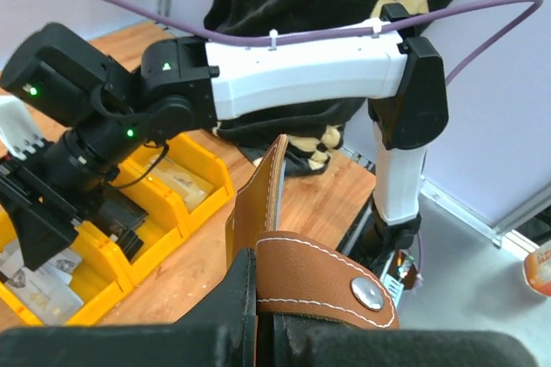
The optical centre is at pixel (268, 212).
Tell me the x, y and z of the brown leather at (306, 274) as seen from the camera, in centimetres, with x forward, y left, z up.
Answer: (9.1, -0.9, -1.5)
